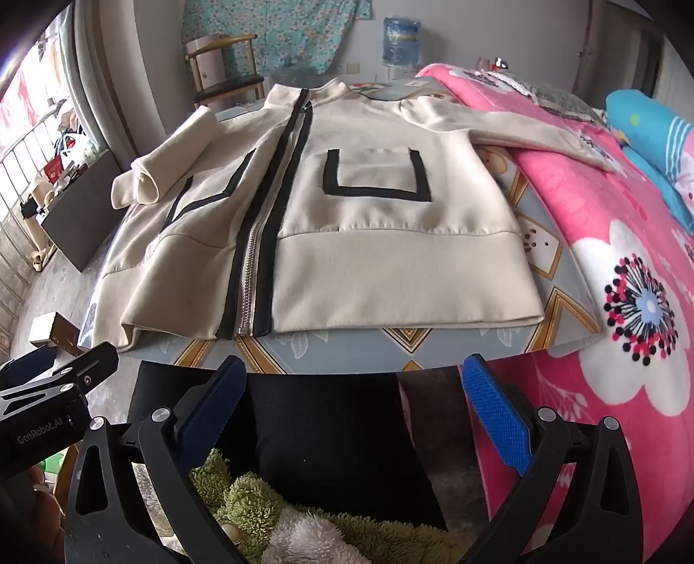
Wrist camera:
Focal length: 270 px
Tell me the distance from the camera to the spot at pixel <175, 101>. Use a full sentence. The spot at pixel <175, 101> has a depth from the camera of 115 centimetres.
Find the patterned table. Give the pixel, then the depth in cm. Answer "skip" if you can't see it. <559, 303>, 19 centimetres
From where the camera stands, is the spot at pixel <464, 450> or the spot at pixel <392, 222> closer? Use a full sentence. Between the spot at pixel <464, 450> and the spot at pixel <392, 222>, the lens is nearest to the spot at pixel <392, 222>.
